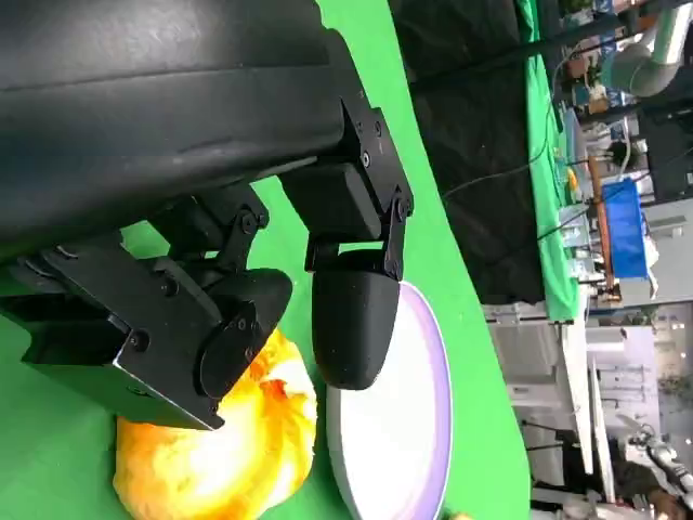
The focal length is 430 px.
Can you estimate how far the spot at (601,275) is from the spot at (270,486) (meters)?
Close to 1.154 meters.
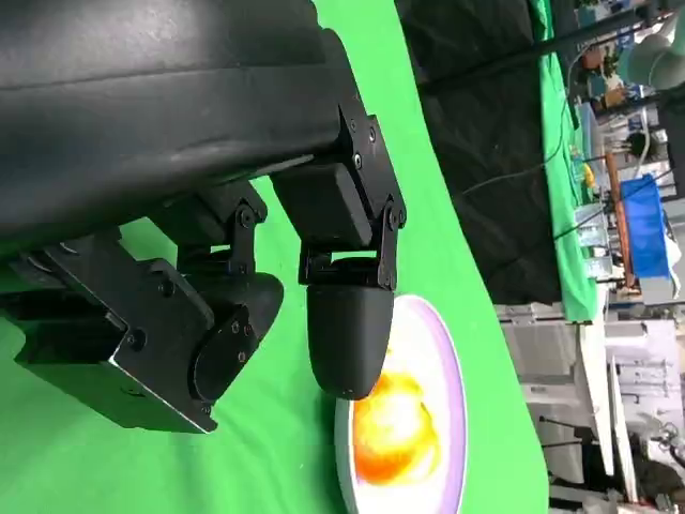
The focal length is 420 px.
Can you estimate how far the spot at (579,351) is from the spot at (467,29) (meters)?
Close to 0.911 meters.
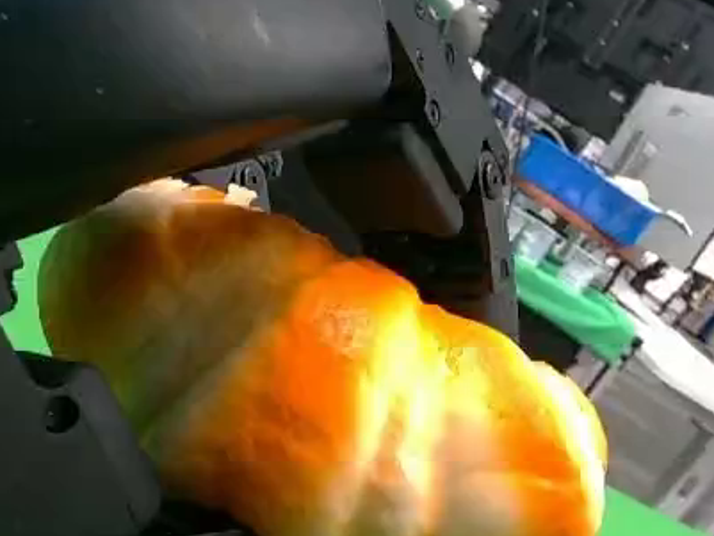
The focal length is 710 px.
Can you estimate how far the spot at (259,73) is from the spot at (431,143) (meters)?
Close to 0.049 meters.
